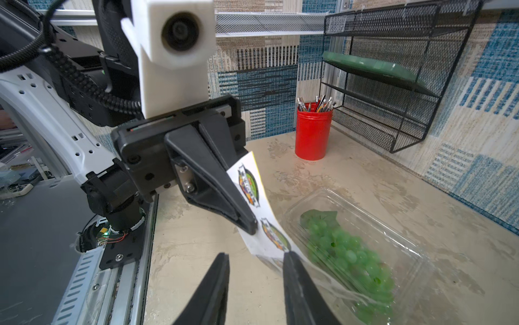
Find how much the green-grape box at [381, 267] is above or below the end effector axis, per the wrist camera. 180 mm down
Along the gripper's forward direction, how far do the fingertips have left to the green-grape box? around 126 mm
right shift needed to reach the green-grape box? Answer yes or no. yes
